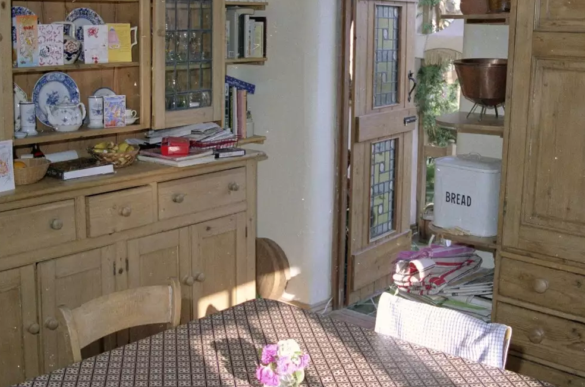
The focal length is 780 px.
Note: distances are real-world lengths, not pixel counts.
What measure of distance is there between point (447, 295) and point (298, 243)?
4.16 feet

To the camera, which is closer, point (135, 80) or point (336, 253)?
point (135, 80)

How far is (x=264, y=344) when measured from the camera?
220 cm

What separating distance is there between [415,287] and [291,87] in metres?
1.42

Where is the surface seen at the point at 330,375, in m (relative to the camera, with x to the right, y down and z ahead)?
(0.09, 0.46, 2.03)

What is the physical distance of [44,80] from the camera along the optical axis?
334 centimetres

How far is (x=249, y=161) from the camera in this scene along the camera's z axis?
152 inches

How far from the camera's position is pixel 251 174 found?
390 centimetres

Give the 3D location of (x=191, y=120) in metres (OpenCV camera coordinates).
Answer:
(-0.49, -0.35, 3.75)

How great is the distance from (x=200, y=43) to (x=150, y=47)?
309 millimetres

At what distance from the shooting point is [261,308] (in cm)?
245

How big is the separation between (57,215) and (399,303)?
1.45 metres

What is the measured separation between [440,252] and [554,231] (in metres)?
0.53

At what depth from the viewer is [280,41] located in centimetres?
412

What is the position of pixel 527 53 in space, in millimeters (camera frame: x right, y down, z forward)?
(820, -488, 2758)

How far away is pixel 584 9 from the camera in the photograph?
2.62 meters

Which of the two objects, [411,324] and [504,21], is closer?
[411,324]

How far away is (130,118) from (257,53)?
0.87 m

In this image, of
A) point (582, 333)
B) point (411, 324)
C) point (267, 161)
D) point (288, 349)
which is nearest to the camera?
point (288, 349)

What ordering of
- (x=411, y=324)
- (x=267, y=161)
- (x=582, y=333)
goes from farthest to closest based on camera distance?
(x=267, y=161)
(x=582, y=333)
(x=411, y=324)

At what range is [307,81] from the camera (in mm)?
4075

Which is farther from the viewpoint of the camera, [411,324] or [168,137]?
[168,137]

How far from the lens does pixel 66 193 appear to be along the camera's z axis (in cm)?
308
